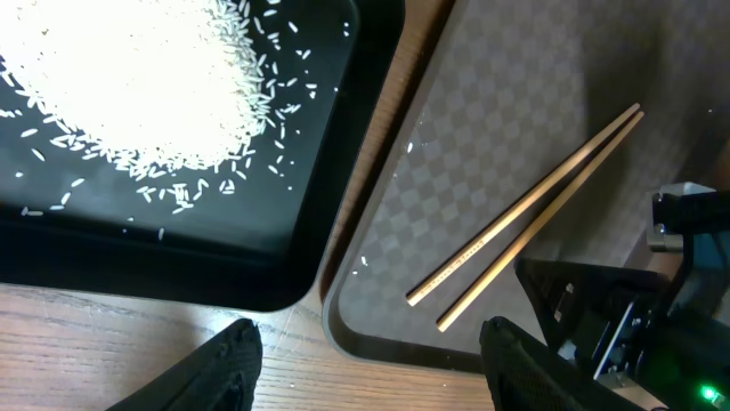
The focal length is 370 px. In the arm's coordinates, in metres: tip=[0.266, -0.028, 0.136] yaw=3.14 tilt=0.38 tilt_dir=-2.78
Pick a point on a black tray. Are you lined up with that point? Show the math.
Black tray: at (232, 260)
Spot straight below the gripper: (283, 188)
Error right in the picture ≈ -0.034 m
Error up in the picture ≈ -0.044 m
Picture right, in the arm's axes = (cos(yaw), sin(yaw)) = (cos(3.14), sin(3.14)) = (-1.000, 0.002)
Picture up, in the arm's axes = (-sin(yaw), cos(yaw)) = (-0.002, -1.000)
Move = error right · picture right + error up · picture up = -0.034 · (-1.000, 0.002) + (-0.044) · (-0.002, -1.000) = (0.034, 0.044) m
New position = tip + move = (0.266, -0.028) + (0.034, 0.044) = (0.300, 0.016) m
Distance to move = √(0.034² + 0.044²) = 0.056 m
Lined up (within 0.02 m)? 0.056 ≥ 0.02, so no
